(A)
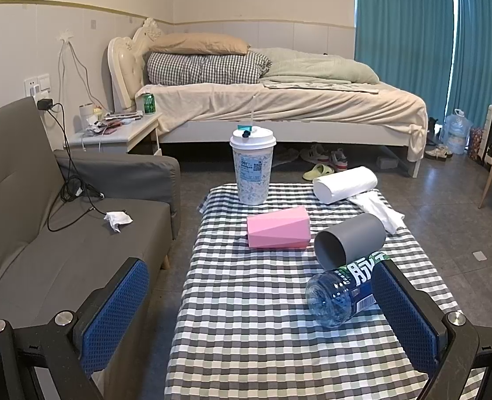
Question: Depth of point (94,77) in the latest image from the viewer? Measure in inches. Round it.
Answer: The depth is 51 inches.

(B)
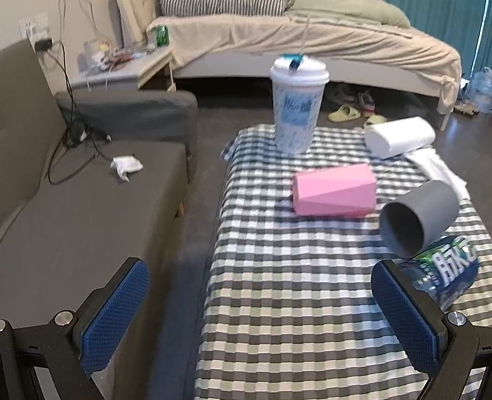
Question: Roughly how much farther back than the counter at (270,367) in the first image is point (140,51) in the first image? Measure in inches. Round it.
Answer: Something like 54 inches.

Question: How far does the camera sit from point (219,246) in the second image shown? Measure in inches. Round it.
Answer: It's about 12 inches away.

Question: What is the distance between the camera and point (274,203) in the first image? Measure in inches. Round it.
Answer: Its depth is about 22 inches.

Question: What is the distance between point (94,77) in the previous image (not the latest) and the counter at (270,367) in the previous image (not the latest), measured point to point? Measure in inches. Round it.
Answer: About 65 inches.

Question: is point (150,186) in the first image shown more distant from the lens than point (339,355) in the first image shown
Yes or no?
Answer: yes

